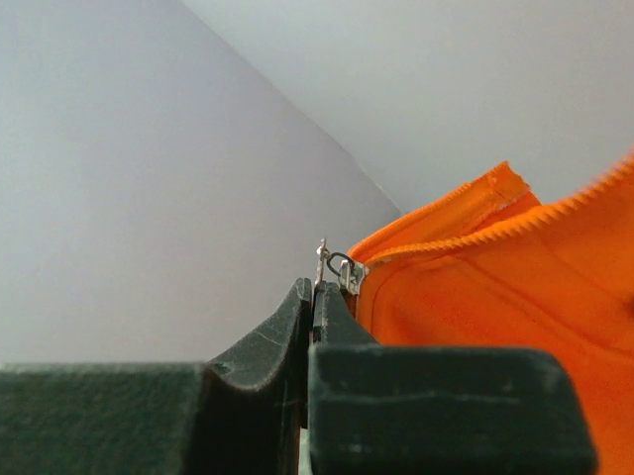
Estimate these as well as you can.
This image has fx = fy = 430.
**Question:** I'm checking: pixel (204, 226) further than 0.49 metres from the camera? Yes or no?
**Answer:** yes

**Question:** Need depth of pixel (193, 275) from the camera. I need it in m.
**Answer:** 0.717 metres

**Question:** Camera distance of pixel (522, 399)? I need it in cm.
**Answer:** 3.2 centimetres

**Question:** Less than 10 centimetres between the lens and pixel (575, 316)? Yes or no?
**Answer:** no

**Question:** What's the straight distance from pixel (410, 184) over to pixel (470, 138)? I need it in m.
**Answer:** 0.232 metres

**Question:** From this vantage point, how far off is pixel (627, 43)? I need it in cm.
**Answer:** 31.3 centimetres

